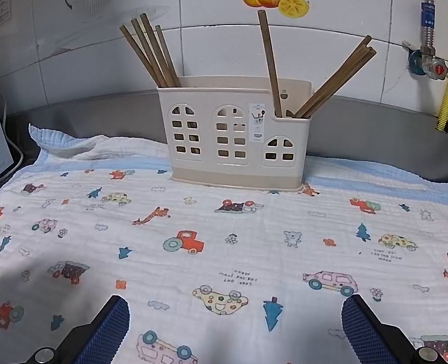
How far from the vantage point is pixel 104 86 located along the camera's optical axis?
47.7 centimetres

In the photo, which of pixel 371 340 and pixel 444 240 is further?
pixel 444 240

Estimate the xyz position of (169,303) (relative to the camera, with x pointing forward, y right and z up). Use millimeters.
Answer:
(230, -51, -108)

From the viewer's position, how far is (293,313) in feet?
0.705

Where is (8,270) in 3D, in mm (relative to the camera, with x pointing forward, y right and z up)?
(260, -277, -99)

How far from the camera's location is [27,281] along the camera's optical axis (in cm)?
24.7

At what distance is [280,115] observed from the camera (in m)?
0.320

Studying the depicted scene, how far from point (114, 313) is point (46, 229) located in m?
0.312

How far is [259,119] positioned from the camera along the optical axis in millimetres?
326

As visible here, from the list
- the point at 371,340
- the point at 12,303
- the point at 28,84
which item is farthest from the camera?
the point at 28,84

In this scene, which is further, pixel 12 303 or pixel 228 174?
pixel 228 174

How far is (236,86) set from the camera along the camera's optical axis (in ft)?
1.211

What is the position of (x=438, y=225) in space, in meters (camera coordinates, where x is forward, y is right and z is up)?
(0.299, 0.299, -0.049)

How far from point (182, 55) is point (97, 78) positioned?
0.178 metres

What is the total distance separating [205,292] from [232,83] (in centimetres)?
27.4

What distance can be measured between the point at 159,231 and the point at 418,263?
30.5cm

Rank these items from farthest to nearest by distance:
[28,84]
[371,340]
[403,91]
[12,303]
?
1. [28,84]
2. [403,91]
3. [12,303]
4. [371,340]

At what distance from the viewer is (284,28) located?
1.227 ft

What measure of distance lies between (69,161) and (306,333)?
0.513m

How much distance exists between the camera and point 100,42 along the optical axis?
0.428 m

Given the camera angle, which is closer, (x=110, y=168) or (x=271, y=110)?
(x=271, y=110)

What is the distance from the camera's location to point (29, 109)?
1.721ft

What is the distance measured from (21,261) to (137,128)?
0.981ft
